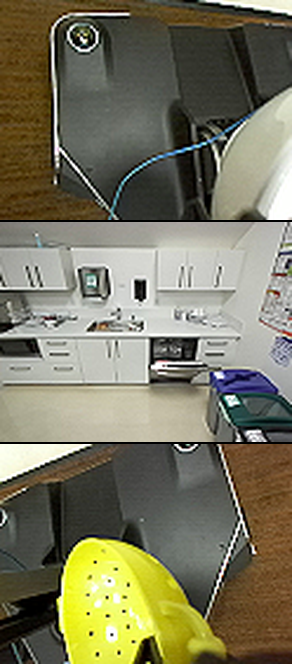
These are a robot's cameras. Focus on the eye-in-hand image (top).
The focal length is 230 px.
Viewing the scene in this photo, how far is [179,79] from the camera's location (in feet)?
1.672

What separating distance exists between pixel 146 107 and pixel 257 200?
322mm

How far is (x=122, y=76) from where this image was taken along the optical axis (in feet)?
1.473

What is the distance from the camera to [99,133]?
0.416m

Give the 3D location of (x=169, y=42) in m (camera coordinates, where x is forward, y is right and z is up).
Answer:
(0.485, 0.049, 0.140)

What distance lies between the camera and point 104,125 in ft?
1.380

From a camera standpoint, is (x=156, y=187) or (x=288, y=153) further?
(x=156, y=187)

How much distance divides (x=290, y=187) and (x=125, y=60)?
377mm

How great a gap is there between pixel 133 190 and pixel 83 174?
0.277ft

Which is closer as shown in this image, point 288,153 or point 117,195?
point 288,153

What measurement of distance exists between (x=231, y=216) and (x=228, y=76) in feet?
1.448

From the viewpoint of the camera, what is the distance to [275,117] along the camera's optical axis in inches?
5.82

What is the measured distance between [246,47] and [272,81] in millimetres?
101

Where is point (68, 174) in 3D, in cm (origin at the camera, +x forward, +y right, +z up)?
(39.6, -12.4, -10.5)

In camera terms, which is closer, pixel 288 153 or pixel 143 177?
pixel 288 153

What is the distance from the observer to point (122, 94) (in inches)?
17.36

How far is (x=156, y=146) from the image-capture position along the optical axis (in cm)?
42.6

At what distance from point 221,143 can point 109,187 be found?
0.196 meters

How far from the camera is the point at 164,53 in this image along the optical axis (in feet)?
1.566

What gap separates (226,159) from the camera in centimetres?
17.0

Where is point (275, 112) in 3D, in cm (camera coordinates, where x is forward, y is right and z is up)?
(15.3, 8.9, -0.2)
